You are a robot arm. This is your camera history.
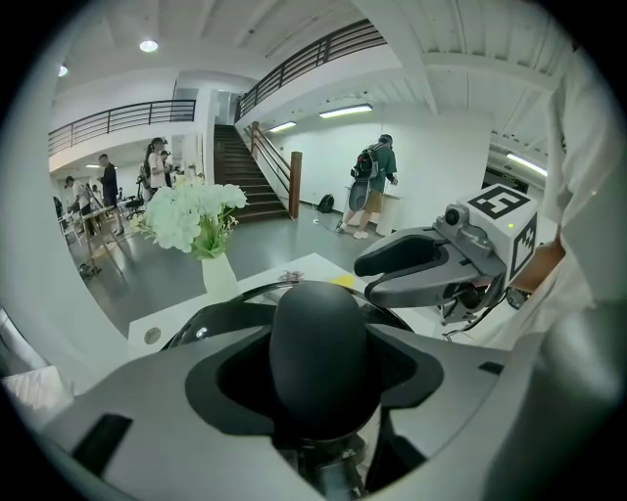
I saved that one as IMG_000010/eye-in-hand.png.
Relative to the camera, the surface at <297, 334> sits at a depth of 0.09 m.
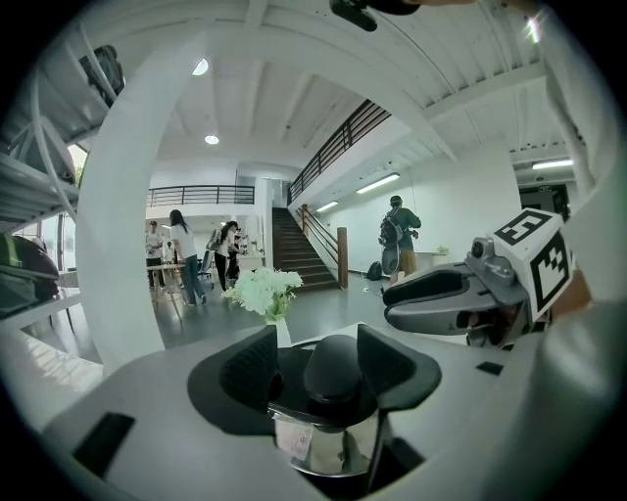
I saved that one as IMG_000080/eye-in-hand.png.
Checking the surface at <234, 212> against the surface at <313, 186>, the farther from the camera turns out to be the surface at <234, 212>.
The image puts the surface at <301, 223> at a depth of 5.34 m.
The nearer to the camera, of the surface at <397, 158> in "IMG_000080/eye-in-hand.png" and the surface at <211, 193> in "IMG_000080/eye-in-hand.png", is the surface at <397, 158> in "IMG_000080/eye-in-hand.png".
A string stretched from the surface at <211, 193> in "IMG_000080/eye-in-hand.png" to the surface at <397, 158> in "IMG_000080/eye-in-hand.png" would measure 6.68 m.
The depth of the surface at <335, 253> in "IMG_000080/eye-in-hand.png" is 3.48 m.
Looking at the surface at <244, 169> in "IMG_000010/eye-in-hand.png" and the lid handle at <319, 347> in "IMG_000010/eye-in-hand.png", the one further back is the surface at <244, 169> in "IMG_000010/eye-in-hand.png".
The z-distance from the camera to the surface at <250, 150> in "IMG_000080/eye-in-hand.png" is 5.58 m.
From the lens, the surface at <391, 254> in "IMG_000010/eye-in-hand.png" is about 0.16 m away.
